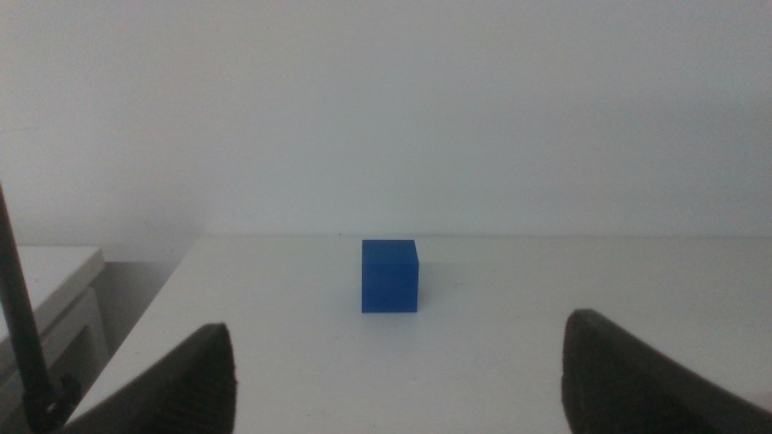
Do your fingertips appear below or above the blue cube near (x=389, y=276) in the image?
below
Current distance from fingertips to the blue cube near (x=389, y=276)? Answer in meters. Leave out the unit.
0.36
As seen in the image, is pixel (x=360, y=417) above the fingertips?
no
